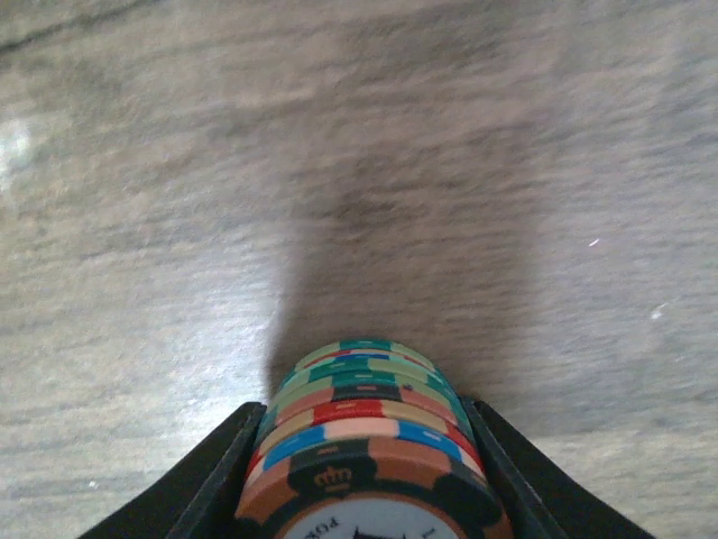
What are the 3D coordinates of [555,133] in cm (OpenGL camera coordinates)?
(3.3, 2.3, -7.3)

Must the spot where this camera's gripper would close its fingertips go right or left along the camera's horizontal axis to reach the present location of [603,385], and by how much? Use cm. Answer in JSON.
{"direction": "right", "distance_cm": 4.9}

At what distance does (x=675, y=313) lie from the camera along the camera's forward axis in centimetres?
8.2

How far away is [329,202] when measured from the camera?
0.269 feet

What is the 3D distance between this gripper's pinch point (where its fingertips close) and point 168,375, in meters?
0.05

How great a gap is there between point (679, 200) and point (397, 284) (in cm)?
5.1

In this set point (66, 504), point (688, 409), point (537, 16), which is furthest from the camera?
point (66, 504)

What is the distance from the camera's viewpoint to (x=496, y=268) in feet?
0.27

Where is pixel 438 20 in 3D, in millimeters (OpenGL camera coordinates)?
(13, 39, -69)

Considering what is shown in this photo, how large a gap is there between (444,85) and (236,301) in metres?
0.06

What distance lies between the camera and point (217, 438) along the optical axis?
2.86 inches

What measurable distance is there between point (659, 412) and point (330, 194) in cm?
8.1

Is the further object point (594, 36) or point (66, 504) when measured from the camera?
point (66, 504)

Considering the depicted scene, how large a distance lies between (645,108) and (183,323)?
96 mm

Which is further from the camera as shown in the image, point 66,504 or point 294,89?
point 66,504

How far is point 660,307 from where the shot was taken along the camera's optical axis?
0.08 metres

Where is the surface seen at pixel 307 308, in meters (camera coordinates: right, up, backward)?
(-0.010, -0.008, -0.091)

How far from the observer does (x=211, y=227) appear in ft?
0.28

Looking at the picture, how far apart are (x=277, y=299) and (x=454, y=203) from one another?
0.04 metres

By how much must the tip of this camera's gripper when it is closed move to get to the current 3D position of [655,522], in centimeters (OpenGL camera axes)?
(6.8, -2.4, -0.5)

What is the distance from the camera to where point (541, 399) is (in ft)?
0.30

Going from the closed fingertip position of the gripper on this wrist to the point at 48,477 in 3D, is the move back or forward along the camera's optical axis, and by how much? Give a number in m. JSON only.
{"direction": "forward", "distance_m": 0.025}

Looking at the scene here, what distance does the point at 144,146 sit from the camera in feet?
0.27

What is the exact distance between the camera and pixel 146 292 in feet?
0.31

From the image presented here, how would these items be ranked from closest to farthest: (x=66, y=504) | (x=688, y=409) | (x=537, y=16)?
(x=537, y=16) → (x=688, y=409) → (x=66, y=504)

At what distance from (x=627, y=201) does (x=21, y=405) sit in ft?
0.48
